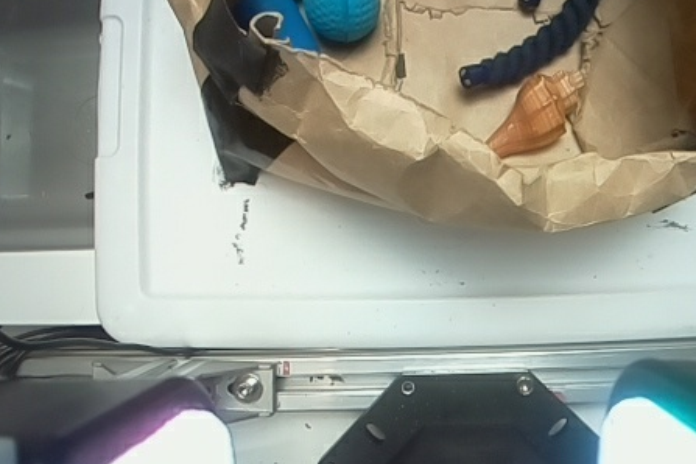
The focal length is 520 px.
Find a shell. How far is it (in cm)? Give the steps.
Position in the image: (533, 126)
Edge pixels: (515, 153), (565, 72)
Apparent size = √((565 − 515)² + (153 − 72)²) = 95 px
Real size ≈ 4.8 cm
Depth = focal length × real size / apparent size = 520 × 4.8 / 95 = 26.3 cm
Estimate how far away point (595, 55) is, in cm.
27.6
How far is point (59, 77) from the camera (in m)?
0.295
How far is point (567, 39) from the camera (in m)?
0.272
